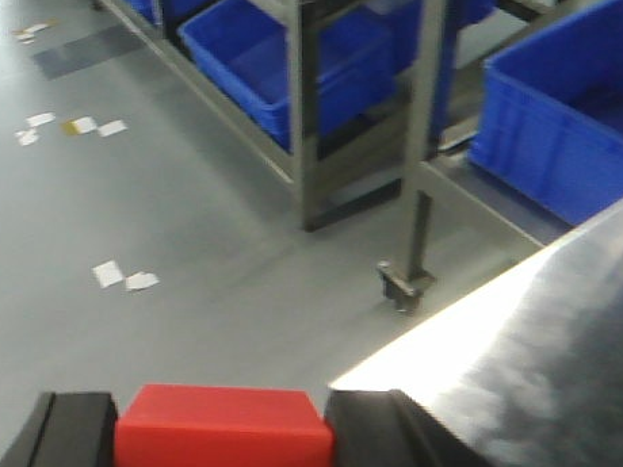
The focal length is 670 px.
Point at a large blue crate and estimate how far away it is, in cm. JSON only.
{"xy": [565, 126], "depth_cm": 87.4}
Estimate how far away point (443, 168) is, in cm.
101.6
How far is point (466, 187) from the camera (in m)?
0.99
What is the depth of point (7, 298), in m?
1.38
